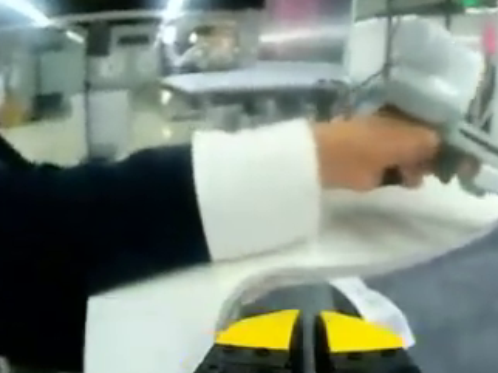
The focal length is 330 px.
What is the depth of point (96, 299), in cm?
17.1
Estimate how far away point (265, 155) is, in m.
0.222
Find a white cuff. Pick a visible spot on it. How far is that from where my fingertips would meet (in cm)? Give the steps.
Where the fingertips would meet: at (327, 297), depth ≈ 12.8 cm
White cuff: at (255, 175), depth ≈ 21.7 cm
Ahead = object depth - fingertip depth = 21.7 - 12.8 = 8.9 cm
Right of the fingertips ≈ -4.1 cm
Down from the fingertips ≈ -4.7 cm
Straight-line distance = √(ahead² + right² + down²) = √(8.9² + (-4.1)² + (-4.7)²) = 10.9 cm
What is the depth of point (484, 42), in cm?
221.8
